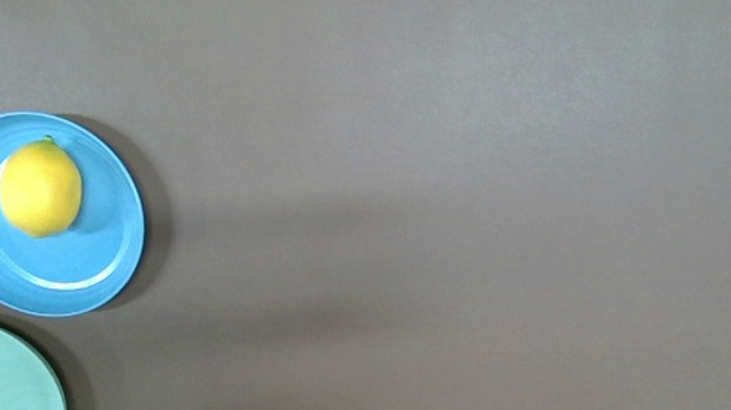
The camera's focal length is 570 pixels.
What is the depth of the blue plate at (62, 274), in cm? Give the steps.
True span ≈ 19.7 cm
Opposite edges: (43, 113), (43, 315)
Apparent span = 315 − 113 = 202 px
Distance = focal length × true span / apparent span = 570 × 19.7 / 202 = 55.6 cm
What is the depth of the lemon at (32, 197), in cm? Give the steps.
True span ≈ 7.7 cm
Opposite edges: (9, 221), (71, 159)
Apparent span = √((71 − 9)² + (221 − 159)²) = 88 px
Distance = focal length × true span / apparent span = 570 × 7.7 / 88 = 49.9 cm
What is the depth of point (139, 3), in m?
0.514
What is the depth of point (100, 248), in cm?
55.6
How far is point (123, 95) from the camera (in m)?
0.532
